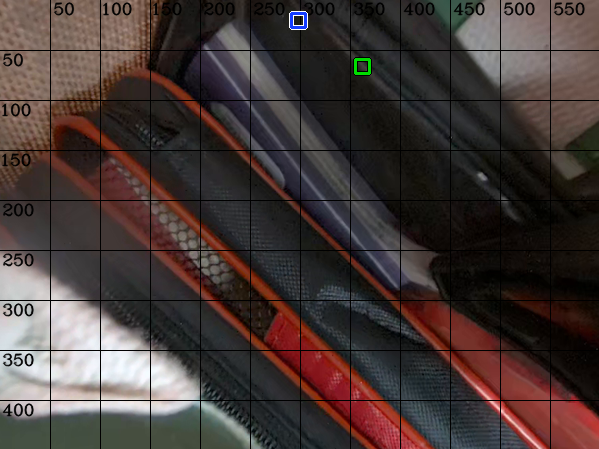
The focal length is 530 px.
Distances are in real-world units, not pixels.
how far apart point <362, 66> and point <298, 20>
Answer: 2.0 centimeters.
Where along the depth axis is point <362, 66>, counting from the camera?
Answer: 13.0 centimeters.
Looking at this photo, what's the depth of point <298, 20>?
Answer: 13.6 centimeters.
